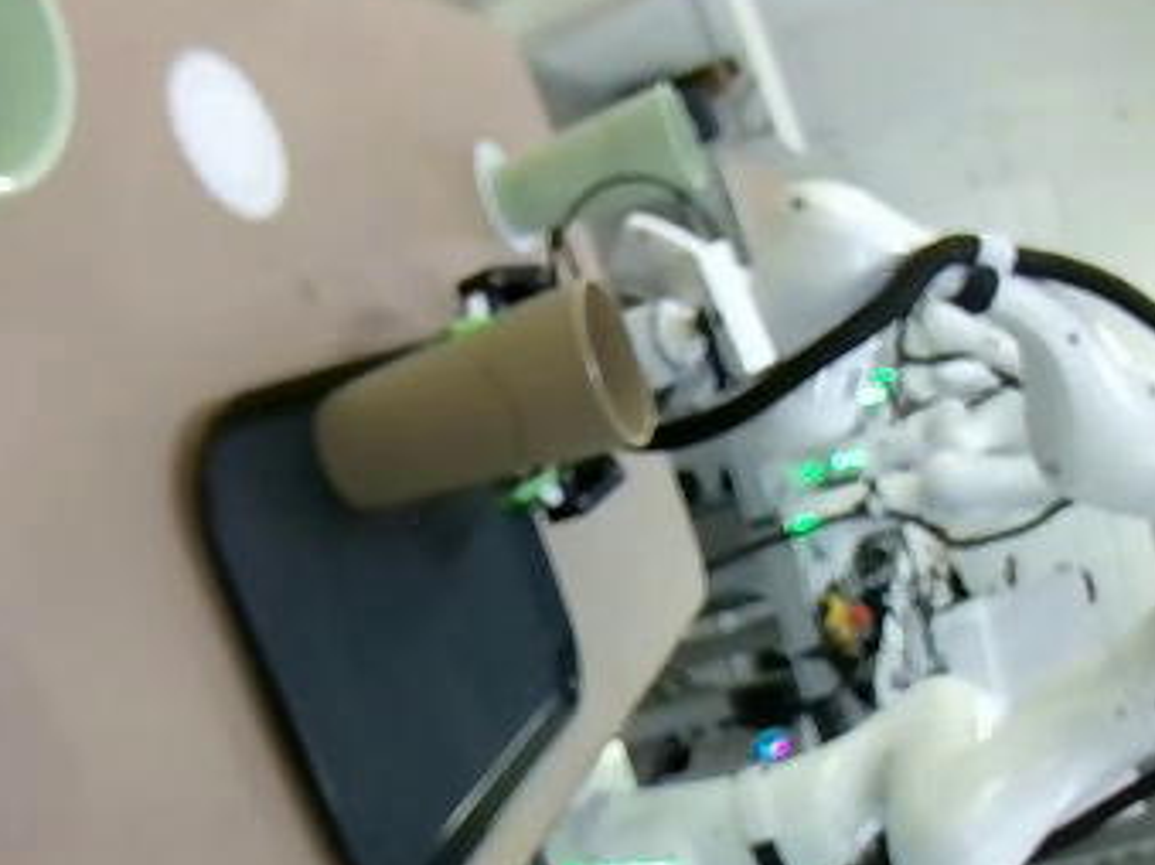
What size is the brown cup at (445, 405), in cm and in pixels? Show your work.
Actual size: about 17.0 cm
Edge pixels: (314, 438), (635, 358)
Size in pixels = sqrt((635 - 314)^2 + (438 - 358)^2) = 331 px
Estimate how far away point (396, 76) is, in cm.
84.6
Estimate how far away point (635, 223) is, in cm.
72.8
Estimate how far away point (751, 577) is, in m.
2.542
